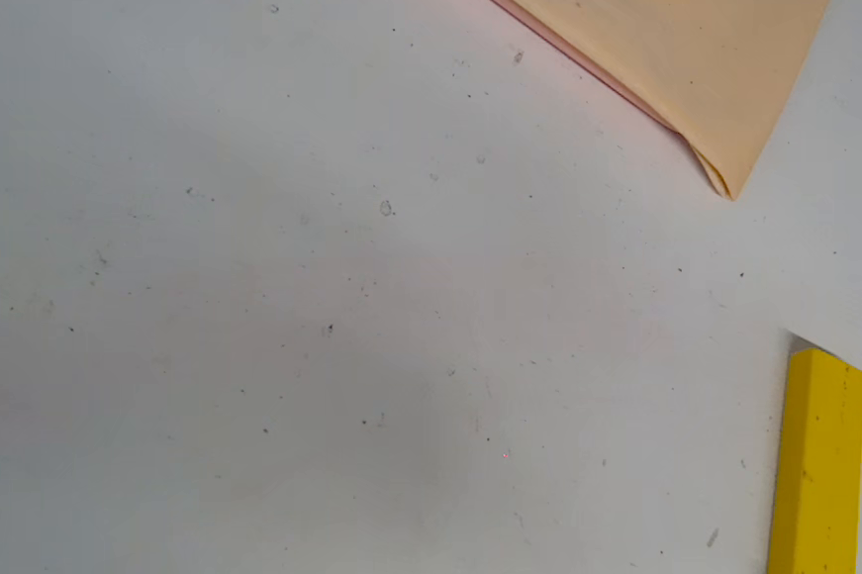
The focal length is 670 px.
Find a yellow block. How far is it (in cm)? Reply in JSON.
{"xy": [822, 430], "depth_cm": 26.9}
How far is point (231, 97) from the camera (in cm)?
23.5
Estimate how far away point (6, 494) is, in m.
0.179
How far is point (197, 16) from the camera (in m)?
0.239
